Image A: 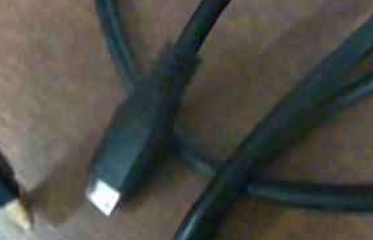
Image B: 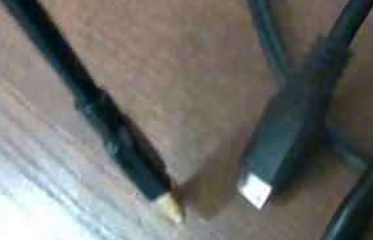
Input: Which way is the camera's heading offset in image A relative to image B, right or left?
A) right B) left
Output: A
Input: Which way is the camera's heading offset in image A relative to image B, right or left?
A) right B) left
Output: A
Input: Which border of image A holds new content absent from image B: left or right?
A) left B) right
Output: B
